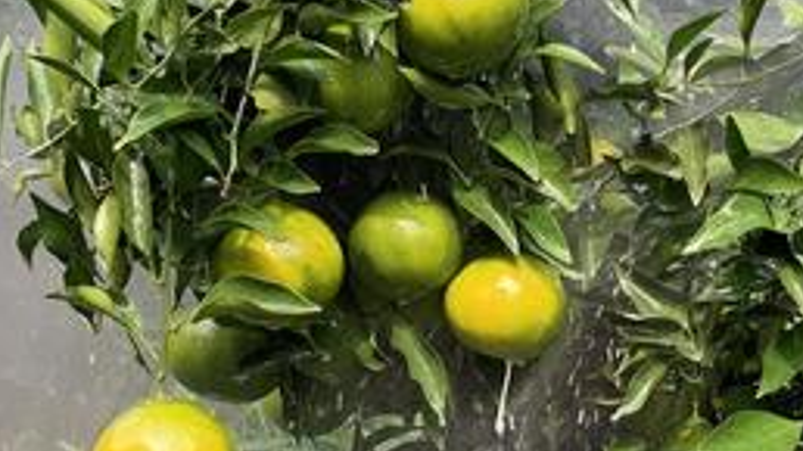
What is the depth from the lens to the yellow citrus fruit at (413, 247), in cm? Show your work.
Edge pixels: (347, 247), (465, 247)
True size across the view ≈ 6.7 cm
Size in the image = 465 - 347 = 118 px
Focal length ≈ 1380 px
Distance from the camera = focal length * true size / size in the image = 1380 * 6.7 / 118 = 78.4 cm
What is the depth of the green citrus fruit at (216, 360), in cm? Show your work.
Edge pixels: (161, 353), (252, 353)
True size across the view ≈ 5.0 cm
Size in the image = 252 - 161 = 91 px
Distance from the camera = focal length * true size / size in the image = 1380 * 5.0 / 91 = 75.8 cm
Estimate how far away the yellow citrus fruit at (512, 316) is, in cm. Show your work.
Edge pixels: (442, 309), (566, 309)
True size across the view ≈ 7.2 cm
Size in the image = 566 - 442 = 124 px
Distance from the camera = focal length * true size / size in the image = 1380 * 7.2 / 124 = 80.1 cm
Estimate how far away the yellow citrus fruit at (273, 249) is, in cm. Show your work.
Edge pixels: (220, 241), (345, 277)
True size across the view ≈ 6.7 cm
Size in the image = sqrt((345 - 220)^2 + (277 - 241)^2) = 130 px
Distance from the camera = focal length * true size / size in the image = 1380 * 6.7 / 130 = 71.1 cm
